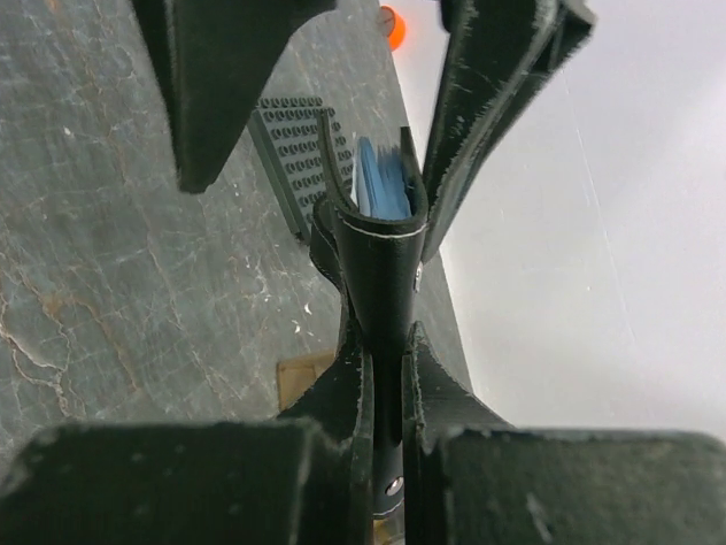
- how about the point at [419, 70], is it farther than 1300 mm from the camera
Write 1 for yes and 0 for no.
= 0
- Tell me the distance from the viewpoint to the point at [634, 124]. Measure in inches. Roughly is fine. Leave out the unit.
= 25
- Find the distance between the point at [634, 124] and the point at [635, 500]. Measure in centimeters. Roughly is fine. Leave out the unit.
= 74
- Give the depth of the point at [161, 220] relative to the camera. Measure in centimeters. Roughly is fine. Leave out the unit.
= 35
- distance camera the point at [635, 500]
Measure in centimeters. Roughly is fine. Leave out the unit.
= 3
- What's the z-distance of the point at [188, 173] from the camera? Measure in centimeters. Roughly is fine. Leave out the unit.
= 18
